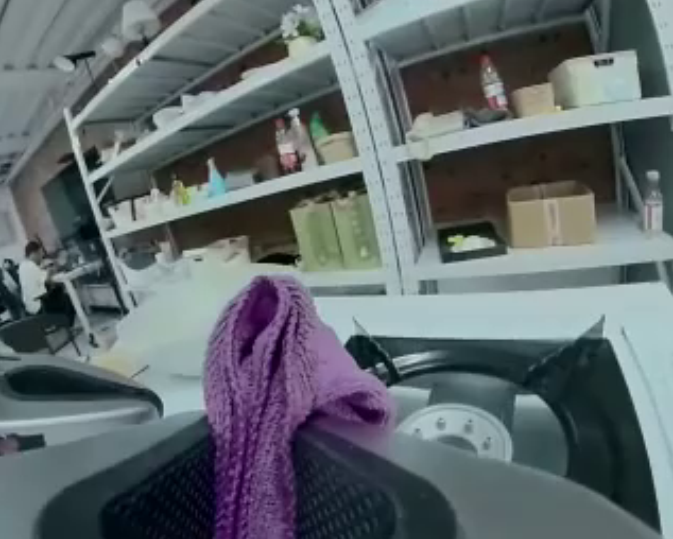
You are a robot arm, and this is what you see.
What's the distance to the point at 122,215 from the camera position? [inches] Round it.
Approximately 69 inches
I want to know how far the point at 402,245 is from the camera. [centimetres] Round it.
Approximately 117 centimetres
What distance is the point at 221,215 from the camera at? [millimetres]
Approximately 2251 millimetres
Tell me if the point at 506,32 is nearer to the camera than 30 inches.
No
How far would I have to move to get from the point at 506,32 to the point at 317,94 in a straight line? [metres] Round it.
Approximately 0.98 metres
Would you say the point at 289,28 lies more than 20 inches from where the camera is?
Yes
